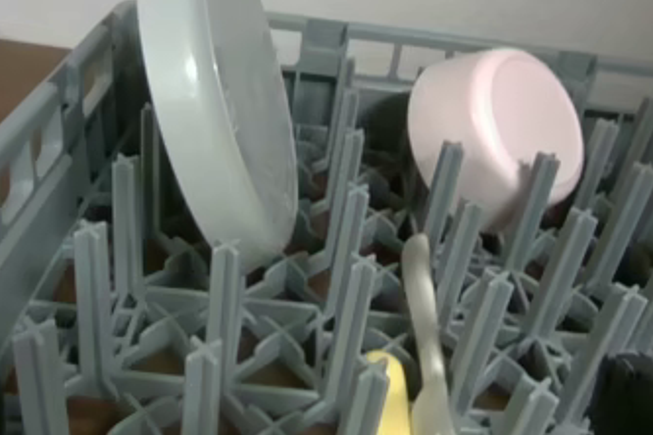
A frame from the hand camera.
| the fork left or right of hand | Right. |
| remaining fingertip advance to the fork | 14.8 centimetres. |
